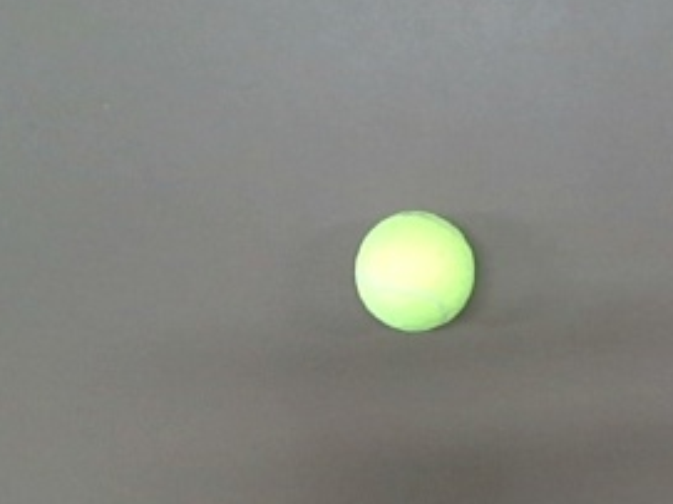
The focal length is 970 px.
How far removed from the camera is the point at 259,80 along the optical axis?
22.35 inches

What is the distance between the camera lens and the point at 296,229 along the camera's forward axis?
1.892 ft

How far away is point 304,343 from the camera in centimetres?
58.6

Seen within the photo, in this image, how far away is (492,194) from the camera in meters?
0.55

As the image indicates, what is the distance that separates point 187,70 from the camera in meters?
0.57

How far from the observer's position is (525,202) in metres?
0.55

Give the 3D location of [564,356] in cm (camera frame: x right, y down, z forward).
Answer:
(13.6, 6.2, 55.9)

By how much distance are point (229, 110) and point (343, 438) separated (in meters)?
0.21

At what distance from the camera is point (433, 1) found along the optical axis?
0.54 meters

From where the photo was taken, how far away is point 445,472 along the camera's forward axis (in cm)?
58.2

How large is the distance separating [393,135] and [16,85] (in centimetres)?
21.9

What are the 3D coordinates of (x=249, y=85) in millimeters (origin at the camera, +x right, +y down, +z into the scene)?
(-47, -94, 569)

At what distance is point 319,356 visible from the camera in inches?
23.04

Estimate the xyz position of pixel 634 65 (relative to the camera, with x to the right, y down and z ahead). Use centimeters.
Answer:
(16.7, -10.5, 52.8)

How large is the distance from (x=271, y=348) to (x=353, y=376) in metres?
0.05

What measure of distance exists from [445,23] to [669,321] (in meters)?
0.21

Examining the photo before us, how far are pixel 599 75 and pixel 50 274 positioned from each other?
344mm

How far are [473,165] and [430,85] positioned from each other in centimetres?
5.1
